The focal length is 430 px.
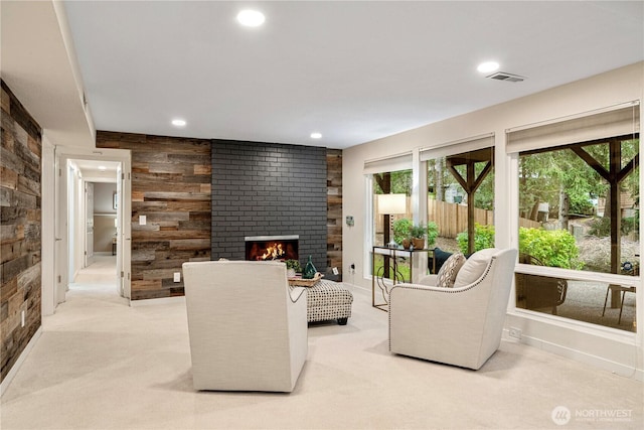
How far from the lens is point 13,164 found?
10.4 ft

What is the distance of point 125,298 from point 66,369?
3.01 metres

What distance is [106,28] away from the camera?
2.55 meters

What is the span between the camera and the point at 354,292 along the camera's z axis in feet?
21.7

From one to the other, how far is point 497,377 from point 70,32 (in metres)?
3.64

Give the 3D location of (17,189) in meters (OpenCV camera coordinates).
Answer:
(-2.35, -0.19, 3.29)

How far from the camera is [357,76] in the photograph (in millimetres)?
3416

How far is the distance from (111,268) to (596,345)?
31.1 ft

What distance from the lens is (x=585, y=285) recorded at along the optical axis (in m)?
3.63

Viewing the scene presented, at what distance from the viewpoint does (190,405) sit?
2625 mm

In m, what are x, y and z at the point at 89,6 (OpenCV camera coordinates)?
(-1.24, -1.11, 2.27)

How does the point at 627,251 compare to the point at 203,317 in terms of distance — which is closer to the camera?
the point at 203,317

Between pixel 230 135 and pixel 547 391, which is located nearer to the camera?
pixel 547 391

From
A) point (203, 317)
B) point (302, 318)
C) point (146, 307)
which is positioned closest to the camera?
point (203, 317)

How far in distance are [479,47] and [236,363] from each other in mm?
2608

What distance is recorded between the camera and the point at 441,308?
3279 mm

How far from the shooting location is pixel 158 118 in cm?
484

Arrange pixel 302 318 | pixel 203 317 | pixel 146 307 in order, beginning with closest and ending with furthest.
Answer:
pixel 203 317 → pixel 302 318 → pixel 146 307

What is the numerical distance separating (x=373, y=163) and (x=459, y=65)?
3.20 metres

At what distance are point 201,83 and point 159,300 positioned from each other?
340cm

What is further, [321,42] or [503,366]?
[503,366]

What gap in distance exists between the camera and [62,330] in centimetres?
441

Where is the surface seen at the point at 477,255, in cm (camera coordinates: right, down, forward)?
(122, 32, 335)
